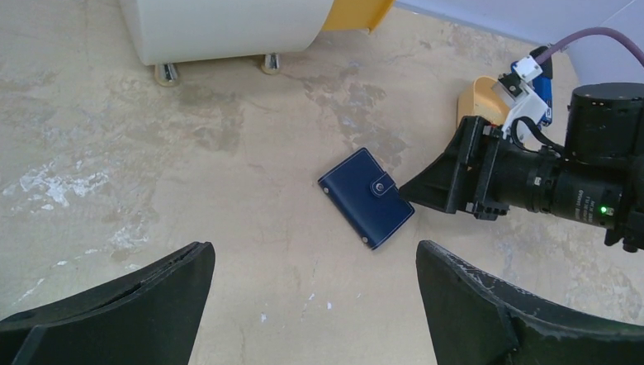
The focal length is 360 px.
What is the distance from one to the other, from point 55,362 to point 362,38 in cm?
55.5

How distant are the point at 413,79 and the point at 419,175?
21.8 centimetres

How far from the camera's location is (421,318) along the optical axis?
16.06 inches

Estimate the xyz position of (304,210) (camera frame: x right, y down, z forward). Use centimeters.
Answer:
(-2.0, 3.3, 40.6)

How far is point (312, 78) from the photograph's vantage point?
481 mm

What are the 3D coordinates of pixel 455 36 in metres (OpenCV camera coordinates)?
(0.240, -0.262, 0.633)

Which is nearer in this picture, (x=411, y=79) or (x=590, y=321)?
(x=590, y=321)

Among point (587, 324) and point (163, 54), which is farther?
point (163, 54)

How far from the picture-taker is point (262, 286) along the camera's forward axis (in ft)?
1.179

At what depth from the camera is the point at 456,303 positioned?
100 millimetres

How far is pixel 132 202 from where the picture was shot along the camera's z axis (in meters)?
0.346

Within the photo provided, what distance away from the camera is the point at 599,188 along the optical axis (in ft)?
0.935

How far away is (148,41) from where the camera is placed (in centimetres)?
29.9

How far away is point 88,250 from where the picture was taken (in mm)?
318

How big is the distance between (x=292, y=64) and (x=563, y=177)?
0.342 meters

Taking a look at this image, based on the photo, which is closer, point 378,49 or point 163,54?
point 163,54

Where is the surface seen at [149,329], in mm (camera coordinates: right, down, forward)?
(-47, 40, 96)

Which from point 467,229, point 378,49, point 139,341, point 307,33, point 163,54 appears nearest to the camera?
point 139,341

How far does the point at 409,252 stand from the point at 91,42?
433 mm

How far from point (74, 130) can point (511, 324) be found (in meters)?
0.405

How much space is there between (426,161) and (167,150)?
1.095 feet

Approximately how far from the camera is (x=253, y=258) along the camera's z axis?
0.367 m

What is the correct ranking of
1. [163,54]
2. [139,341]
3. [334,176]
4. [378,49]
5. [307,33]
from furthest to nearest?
[378,49], [334,176], [307,33], [163,54], [139,341]
